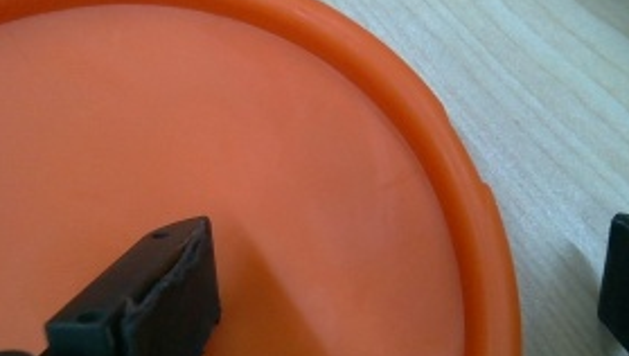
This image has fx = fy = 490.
Measured in 3D, the distance from pixel (12, 197) to pixel (197, 50) is 46 millimeters.
Along the camera's viewing axis, pixel (215, 82) is 105 millimeters out.
The estimated distance from pixel (330, 138) to pixel (467, 102) is 39 millimeters.
Pixel (467, 102) has a depth from the camera of 115 millimeters.
The distance separating pixel (537, 267) and pixel (68, 23) is roughly 114 millimeters.
In camera coordinates, pixel (68, 23) has a depth of 113 millimeters.
The depth of pixel (537, 267) is 100 millimeters.
